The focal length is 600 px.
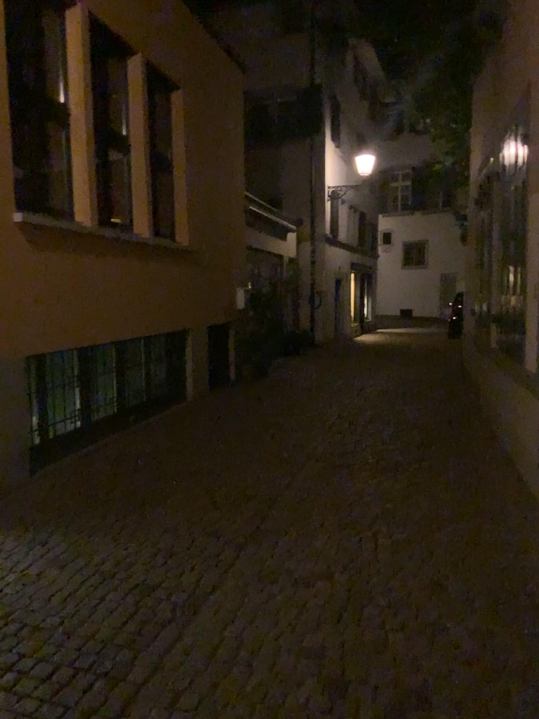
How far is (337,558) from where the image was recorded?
3414mm

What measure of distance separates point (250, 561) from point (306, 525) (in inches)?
24.1

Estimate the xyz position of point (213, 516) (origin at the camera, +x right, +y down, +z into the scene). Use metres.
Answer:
(-0.38, 1.13, 4.08)

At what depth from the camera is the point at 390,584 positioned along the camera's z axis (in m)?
3.10

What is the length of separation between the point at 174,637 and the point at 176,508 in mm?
1555

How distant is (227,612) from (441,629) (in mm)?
998

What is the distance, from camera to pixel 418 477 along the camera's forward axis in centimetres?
477

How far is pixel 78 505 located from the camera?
4219 millimetres

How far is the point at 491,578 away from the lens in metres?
3.10

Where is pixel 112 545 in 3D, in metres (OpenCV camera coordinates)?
(-0.94, 1.17, 3.61)

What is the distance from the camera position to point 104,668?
2471 millimetres

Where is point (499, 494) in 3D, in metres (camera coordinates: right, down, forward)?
(1.67, 1.03, 4.29)

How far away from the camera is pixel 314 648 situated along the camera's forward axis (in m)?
2.58

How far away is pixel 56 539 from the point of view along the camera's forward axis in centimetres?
368

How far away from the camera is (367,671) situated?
242cm
